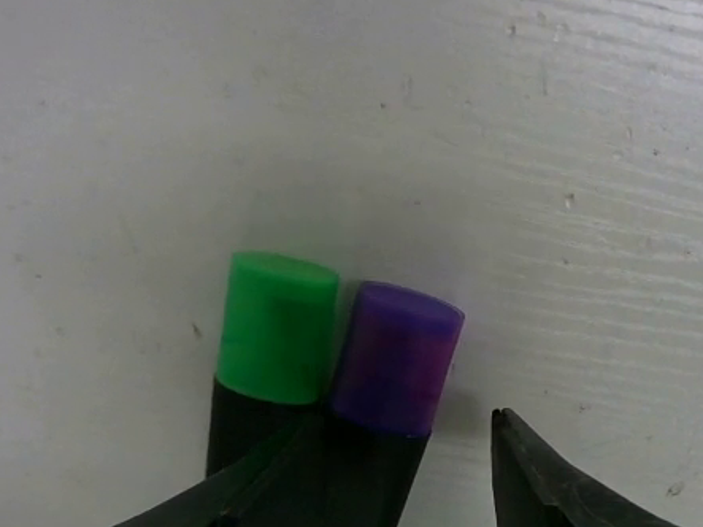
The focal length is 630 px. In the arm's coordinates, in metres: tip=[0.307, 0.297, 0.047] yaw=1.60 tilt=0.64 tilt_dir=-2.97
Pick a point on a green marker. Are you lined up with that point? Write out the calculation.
Green marker: at (280, 327)
Where the gripper would land if it went straight down: (408, 423)
Error right in the image ≈ -0.029 m
Error up in the image ≈ 0.023 m
Image right, in the arm's axes = (cos(yaw), sin(yaw)) = (cos(1.60), sin(1.60)) = (-0.029, 1.000)
Image up, in the arm's axes = (-sin(yaw), cos(yaw)) = (-1.000, -0.029)
Move = error right × image right + error up × image up = -0.029 × (-0.029, 1.000) + 0.023 × (-1.000, -0.029) = (-0.022, -0.030) m
Goal = tip + move = (0.307, 0.297) + (-0.022, -0.030) = (0.285, 0.267) m
Distance to move = √((-0.022)² + (-0.030)²) = 0.037 m
Lined up (within 0.02 m)? 0.037 ≥ 0.02, so no
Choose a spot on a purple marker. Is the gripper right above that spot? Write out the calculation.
Purple marker: at (394, 362)
Where the gripper would land if it went straight down: (408, 423)
Error right in the image ≈ -0.003 m
Error up in the image ≈ 0.015 m
Image right, in the arm's axes = (cos(yaw), sin(yaw)) = (cos(1.60), sin(1.60)) = (-0.029, 1.000)
Image up, in the arm's axes = (-sin(yaw), cos(yaw)) = (-1.000, -0.029)
Move = error right × image right + error up × image up = -0.003 × (-0.029, 1.000) + 0.015 × (-1.000, -0.029) = (-0.015, -0.003) m
Goal = tip + move = (0.307, 0.297) + (-0.015, -0.003) = (0.292, 0.294) m
Distance to move = √((-0.015)² + (-0.003)²) = 0.015 m
Lined up (within 0.02 m)? 0.015 < 0.02, so yes
